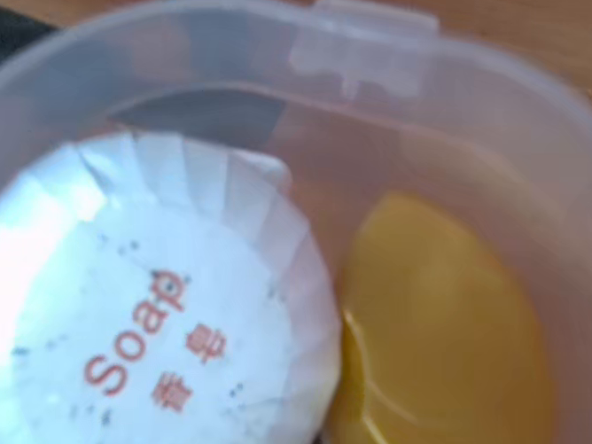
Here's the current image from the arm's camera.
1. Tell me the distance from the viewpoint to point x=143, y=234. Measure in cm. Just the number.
6.2
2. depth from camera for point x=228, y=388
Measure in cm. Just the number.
5.9
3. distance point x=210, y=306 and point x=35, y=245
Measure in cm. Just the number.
1.9
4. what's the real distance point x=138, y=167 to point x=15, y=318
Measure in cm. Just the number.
2.0
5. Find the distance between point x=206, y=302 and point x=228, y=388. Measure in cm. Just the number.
0.9
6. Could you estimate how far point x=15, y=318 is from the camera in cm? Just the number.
5.8
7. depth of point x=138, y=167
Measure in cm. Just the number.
6.4
